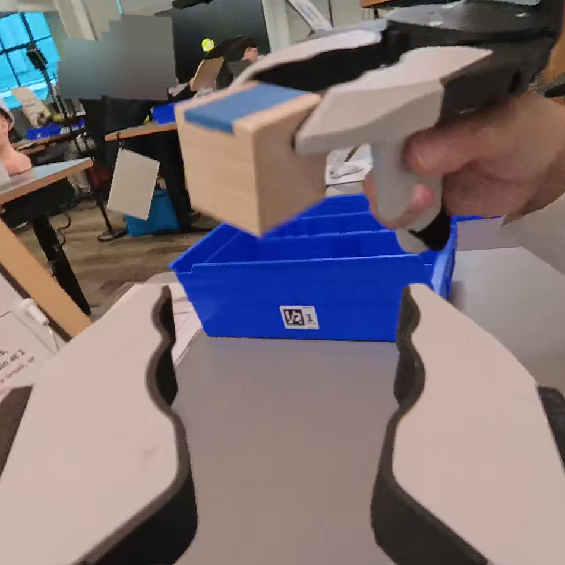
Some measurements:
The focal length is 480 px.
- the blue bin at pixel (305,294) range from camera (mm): 501
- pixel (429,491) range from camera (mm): 67
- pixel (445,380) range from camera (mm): 89
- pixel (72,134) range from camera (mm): 4777
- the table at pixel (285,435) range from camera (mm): 402
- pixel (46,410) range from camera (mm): 82
